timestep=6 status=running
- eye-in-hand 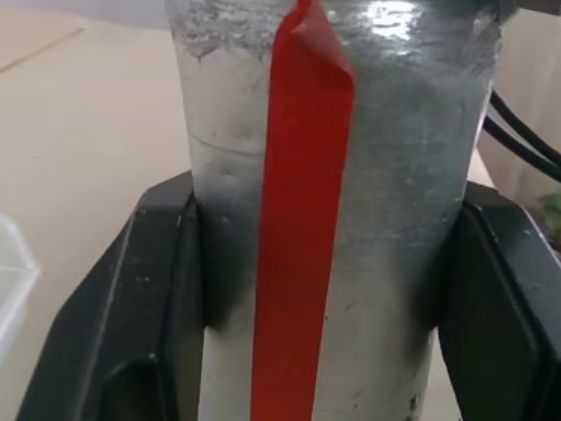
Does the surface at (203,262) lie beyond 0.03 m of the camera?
Yep.

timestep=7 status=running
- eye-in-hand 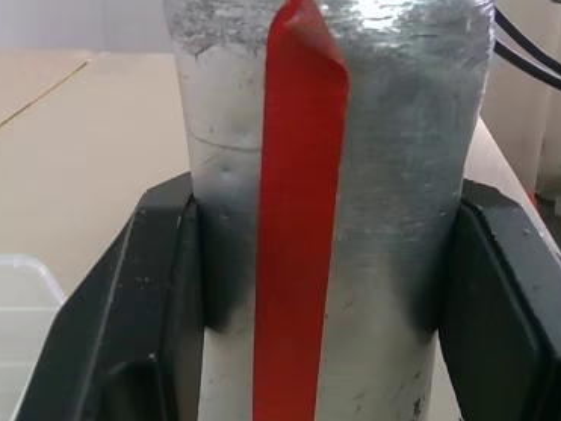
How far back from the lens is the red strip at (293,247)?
0.072 m.

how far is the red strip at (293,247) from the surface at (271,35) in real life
0.025 m.

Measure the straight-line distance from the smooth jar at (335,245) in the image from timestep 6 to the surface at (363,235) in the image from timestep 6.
0.004 m.

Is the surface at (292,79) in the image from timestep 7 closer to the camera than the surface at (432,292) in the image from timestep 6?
Yep.

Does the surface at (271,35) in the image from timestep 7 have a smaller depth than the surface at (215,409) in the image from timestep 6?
Yep.

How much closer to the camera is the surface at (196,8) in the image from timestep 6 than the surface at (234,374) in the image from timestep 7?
0.023 m.

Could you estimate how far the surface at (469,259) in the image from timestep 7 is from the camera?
0.079 m.

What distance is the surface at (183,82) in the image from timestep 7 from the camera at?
0.076 m.

